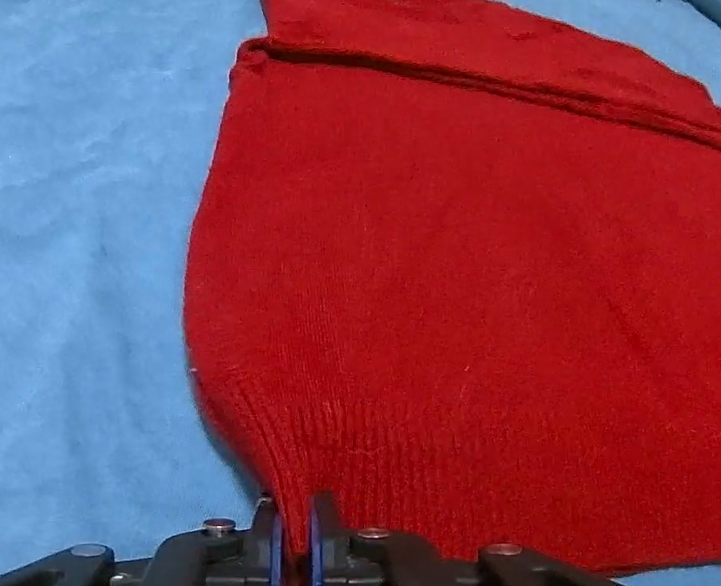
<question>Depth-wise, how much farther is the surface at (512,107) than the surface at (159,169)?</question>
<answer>11.0cm</answer>
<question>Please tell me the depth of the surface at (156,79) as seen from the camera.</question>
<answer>34.8cm</answer>
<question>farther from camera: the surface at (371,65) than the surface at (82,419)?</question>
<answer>Yep</answer>
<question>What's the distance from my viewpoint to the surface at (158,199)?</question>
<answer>26.3cm</answer>
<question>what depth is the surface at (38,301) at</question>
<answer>20.6cm</answer>
